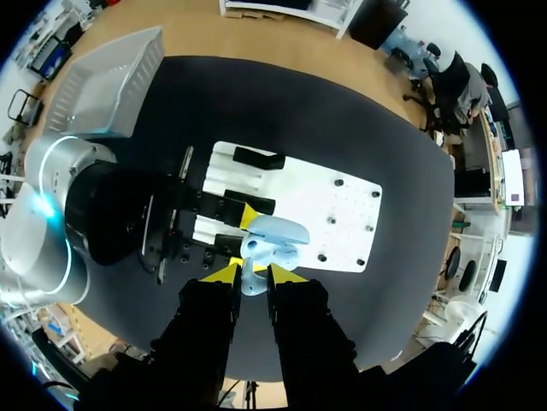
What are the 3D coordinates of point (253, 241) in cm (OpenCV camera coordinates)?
(-0.6, 3.2, 13.9)

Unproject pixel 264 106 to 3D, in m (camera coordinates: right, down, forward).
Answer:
(0.005, -0.152, 0.269)

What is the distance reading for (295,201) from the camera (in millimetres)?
264

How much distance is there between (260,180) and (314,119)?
0.462ft

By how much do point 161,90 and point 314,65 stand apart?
130.1 centimetres

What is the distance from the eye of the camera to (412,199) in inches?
11.49

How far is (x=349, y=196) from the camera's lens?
10.68 inches

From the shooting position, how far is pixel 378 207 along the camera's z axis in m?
0.276

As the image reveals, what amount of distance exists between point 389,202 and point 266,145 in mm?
254

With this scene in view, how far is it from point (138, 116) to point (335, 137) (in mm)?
355

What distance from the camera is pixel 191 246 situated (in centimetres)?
14.2

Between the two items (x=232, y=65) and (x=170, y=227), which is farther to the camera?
(x=232, y=65)

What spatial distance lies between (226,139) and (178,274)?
0.226 metres

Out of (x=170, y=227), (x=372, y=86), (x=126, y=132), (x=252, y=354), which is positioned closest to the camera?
(x=170, y=227)

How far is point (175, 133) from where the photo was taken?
256 millimetres

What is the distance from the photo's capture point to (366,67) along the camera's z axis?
43.37 inches

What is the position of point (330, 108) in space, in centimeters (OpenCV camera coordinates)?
(12.3, -16.4, 27.8)

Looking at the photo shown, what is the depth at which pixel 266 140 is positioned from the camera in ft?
0.878

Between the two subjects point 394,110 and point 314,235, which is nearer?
point 314,235

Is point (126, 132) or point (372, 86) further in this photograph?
point (372, 86)

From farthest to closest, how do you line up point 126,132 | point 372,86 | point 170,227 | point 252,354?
point 372,86
point 252,354
point 126,132
point 170,227

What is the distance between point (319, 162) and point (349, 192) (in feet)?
0.233

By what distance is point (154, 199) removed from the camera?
12.8cm
